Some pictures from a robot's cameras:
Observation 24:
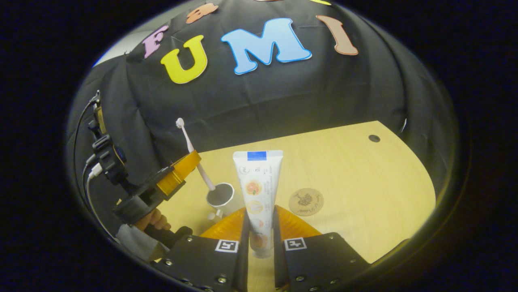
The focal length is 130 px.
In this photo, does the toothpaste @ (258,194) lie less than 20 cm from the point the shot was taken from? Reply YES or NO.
YES
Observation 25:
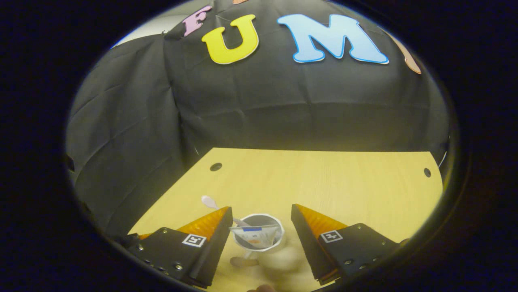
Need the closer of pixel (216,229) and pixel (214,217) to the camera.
pixel (216,229)
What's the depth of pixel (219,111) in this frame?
62.1 cm
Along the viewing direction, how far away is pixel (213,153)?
61.3 cm
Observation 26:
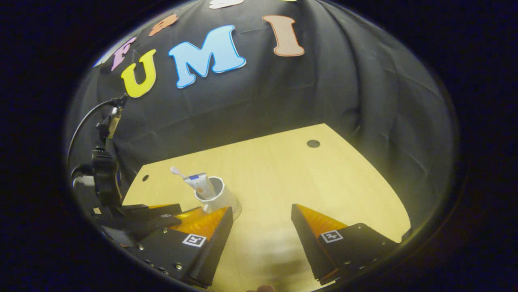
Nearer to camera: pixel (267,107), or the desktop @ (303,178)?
the desktop @ (303,178)
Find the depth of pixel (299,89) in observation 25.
42.2 cm
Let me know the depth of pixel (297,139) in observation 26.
53.9 cm
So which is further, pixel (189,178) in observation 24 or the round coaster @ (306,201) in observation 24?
pixel (189,178) in observation 24
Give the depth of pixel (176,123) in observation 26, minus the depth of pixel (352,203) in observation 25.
35.6 cm
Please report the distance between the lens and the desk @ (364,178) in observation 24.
28.7 cm
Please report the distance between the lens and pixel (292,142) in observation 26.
53.0 cm
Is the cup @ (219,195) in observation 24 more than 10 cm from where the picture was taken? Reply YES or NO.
YES
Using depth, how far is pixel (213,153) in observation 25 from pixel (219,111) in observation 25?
24.5 cm
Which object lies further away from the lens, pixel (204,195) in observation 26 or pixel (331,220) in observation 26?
pixel (204,195) in observation 26
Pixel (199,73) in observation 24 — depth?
51.3 cm
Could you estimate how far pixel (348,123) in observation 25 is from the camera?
39.3 cm
